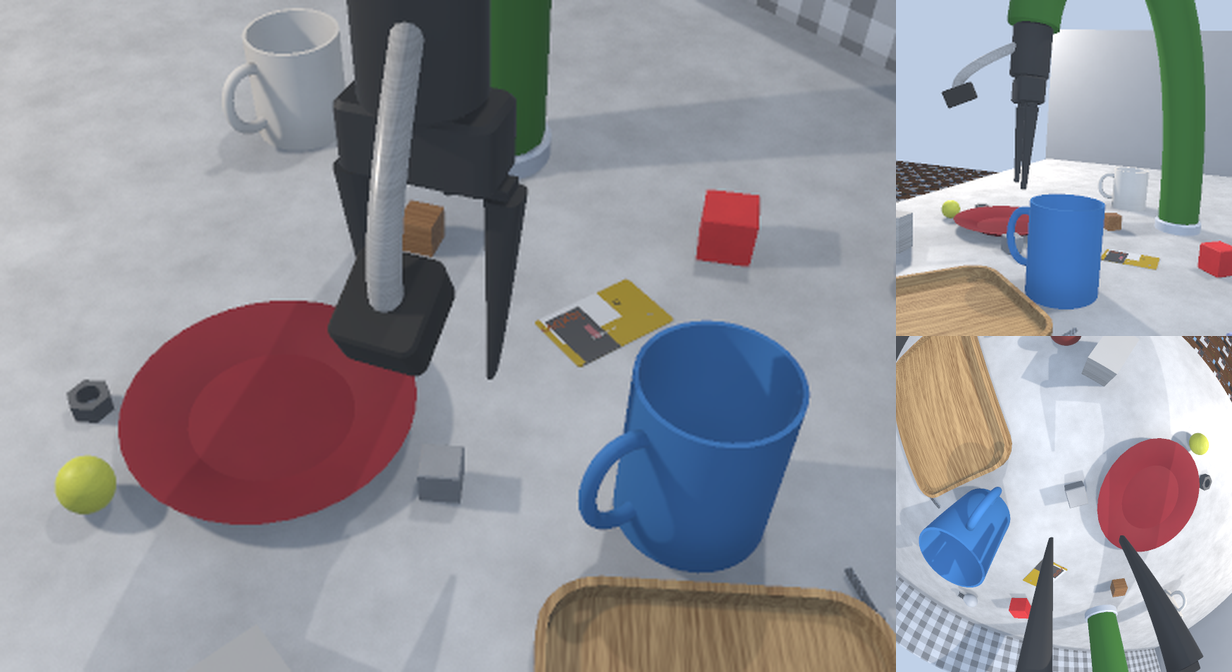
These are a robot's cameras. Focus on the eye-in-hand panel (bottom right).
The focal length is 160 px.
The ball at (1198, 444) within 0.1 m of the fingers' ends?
no
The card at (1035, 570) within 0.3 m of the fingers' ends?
yes
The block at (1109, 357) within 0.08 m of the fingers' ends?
no
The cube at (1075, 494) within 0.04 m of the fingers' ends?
no
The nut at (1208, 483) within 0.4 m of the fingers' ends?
yes
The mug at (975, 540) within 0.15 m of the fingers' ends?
yes
